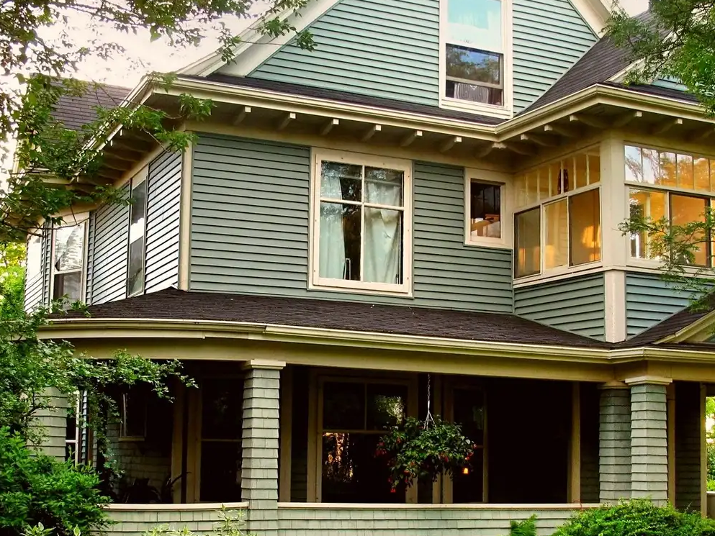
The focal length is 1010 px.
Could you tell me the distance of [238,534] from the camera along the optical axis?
278 inches

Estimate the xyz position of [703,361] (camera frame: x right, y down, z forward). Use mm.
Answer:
(4651, 1266, 13614)

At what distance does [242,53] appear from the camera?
47.5ft

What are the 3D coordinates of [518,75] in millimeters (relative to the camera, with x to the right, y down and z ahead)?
(2568, -3060, 16383)

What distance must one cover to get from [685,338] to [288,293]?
545 centimetres

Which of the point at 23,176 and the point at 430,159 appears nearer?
the point at 23,176

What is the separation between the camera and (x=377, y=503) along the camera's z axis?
14232 mm

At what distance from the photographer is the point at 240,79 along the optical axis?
47.5 ft

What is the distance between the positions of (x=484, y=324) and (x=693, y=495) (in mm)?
5131

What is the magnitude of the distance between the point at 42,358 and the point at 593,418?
35.9 ft

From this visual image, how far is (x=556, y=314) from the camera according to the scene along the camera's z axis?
15018 mm

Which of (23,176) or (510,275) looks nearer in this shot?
(23,176)

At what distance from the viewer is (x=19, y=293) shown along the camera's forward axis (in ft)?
28.6

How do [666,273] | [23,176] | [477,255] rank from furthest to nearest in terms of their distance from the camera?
[477,255]
[666,273]
[23,176]

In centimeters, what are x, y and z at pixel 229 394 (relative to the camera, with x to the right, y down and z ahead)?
(-189, 188, 1484)

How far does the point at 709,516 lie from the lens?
17934 millimetres

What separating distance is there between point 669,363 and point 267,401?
5.46m

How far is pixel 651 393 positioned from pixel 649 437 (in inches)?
23.0

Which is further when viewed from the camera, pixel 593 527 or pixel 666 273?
pixel 666 273

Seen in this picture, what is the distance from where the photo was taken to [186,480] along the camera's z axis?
14546 millimetres

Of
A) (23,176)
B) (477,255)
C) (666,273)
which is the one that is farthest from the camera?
(477,255)

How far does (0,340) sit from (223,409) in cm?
763

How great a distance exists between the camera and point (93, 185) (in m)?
18.1
